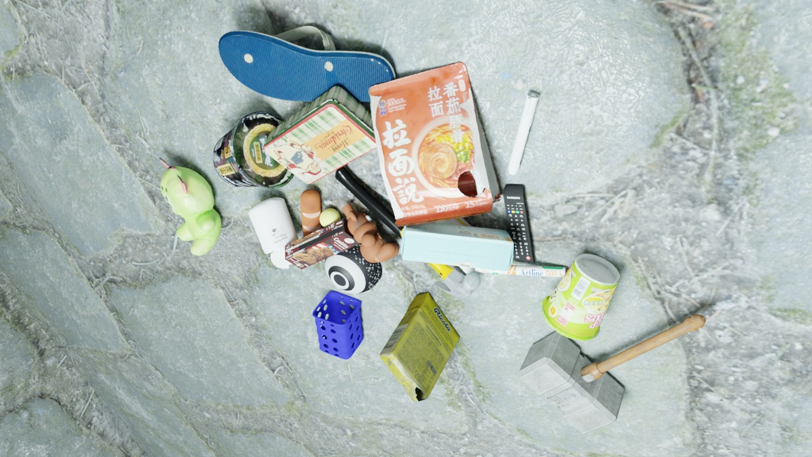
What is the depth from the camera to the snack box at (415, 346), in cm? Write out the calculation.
Opposite edges: (426, 292), (413, 400)
True span across the line of sight: about 20.5 cm
Apparent span = sqrt((426 - 413)^2 + (400 - 292)^2) = 109 px
Focal length: about 580 px
Depth = focal length * true span / apparent span = 580 * 20.5 / 109 = 109.1 cm
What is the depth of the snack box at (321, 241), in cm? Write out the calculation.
Opposite edges: (285, 259), (349, 231)
True span across the line of sight: about 13.4 cm
Apparent span = sqrt((349 - 285)^2 + (259 - 231)^2) = 70 px
Depth = focal length * true span / apparent span = 580 * 13.4 / 70 = 111.0 cm
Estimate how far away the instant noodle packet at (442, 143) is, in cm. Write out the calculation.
Opposite edges: (412, 74), (451, 218)
True span across the line of sight: about 22.9 cm
Apparent span = sqrt((451 - 412)^2 + (218 - 74)^2) = 149 px
Depth = focal length * true span / apparent span = 580 * 22.9 / 149 = 89.1 cm
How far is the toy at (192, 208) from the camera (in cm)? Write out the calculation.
Opposite edges: (163, 159), (197, 255)
True span across the line of sight: about 22.3 cm
Apparent span = sqrt((197 - 163)^2 + (255 - 159)^2) = 102 px
Depth = focal length * true span / apparent span = 580 * 22.3 / 102 = 126.8 cm
